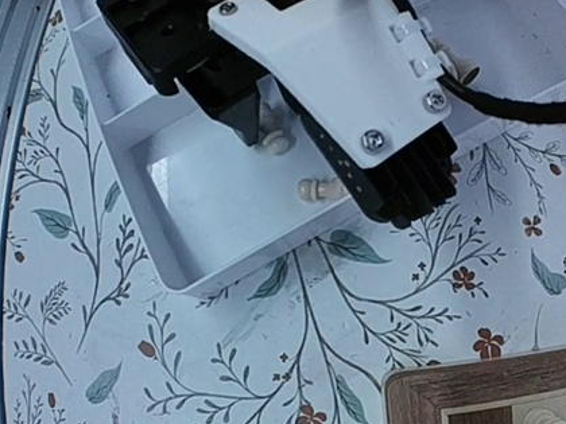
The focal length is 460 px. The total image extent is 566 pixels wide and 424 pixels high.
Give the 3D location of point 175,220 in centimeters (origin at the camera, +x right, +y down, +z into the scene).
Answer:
(-5.7, 0.4, 24.2)

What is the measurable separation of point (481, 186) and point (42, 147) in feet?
0.876

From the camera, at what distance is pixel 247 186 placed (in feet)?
0.794

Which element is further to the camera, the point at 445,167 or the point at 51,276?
the point at 51,276

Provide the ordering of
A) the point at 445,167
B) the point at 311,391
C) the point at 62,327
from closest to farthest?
the point at 445,167
the point at 311,391
the point at 62,327

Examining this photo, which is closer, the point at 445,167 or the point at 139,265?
the point at 445,167

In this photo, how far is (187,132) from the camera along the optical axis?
10.08 inches

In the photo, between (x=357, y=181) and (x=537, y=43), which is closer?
(x=357, y=181)

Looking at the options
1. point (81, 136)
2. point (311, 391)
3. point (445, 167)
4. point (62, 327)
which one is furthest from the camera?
point (81, 136)

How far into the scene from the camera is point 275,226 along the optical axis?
0.768ft

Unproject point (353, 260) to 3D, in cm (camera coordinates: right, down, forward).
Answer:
(3.5, 2.4, 22.6)

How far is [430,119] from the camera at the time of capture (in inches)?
5.11

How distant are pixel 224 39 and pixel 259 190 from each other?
0.105m

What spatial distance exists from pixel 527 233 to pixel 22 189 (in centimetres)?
30.1

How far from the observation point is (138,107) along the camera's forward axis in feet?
0.764

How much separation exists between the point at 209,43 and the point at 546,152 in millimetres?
194

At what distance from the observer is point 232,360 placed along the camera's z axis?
22.0cm

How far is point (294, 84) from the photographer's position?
0.128 m

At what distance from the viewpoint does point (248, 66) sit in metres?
0.160

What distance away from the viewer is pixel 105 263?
24.3 centimetres

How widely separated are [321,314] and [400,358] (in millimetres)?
45

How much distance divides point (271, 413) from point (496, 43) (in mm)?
250

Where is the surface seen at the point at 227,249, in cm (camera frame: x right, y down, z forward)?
(-2.9, 1.9, 23.4)
